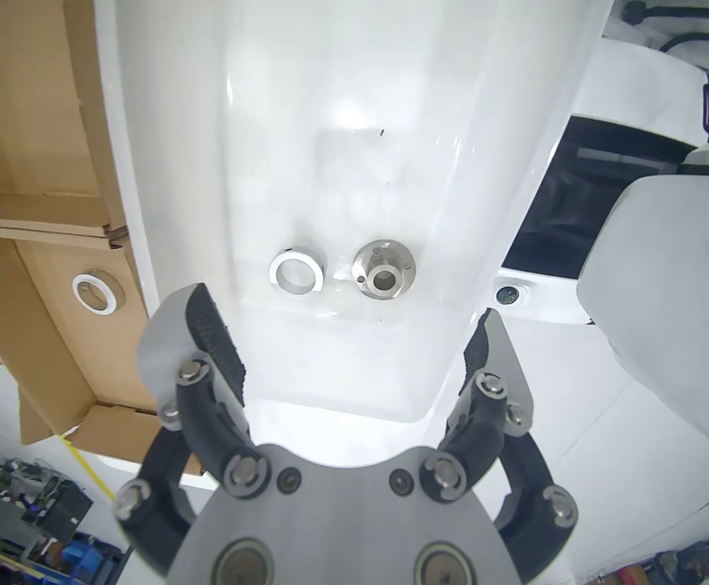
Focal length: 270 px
> Calculate the distance from the surface at (x=349, y=5) to the surface at (x=625, y=208). Report lengths in mm.
298 millimetres
> Depth check: which is nearer the camera, the surface at (x=304, y=211) or the surface at (x=599, y=148)?
the surface at (x=304, y=211)
> Please report the distance between the lens and the surface at (x=291, y=62). Report lengths in mm.
170 millimetres
> By what amount is the surface at (x=625, y=208) deeper than the surface at (x=349, y=5)? Report lengths in mm.
84 millimetres
